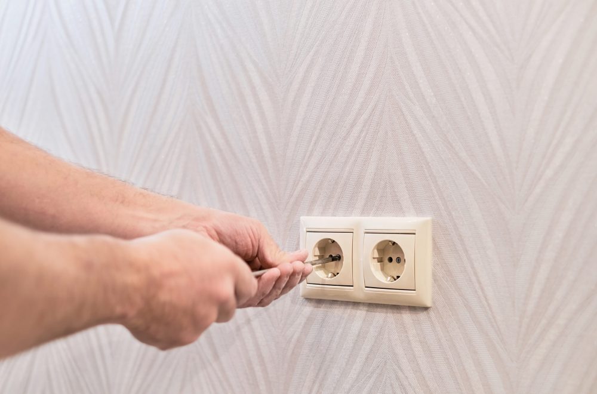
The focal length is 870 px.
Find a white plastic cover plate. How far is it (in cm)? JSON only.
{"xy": [373, 259], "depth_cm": 96.2}
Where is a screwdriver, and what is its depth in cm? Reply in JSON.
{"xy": [311, 262], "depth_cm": 96.4}
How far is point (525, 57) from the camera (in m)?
0.907
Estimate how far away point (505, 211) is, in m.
0.909
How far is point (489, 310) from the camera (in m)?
0.911
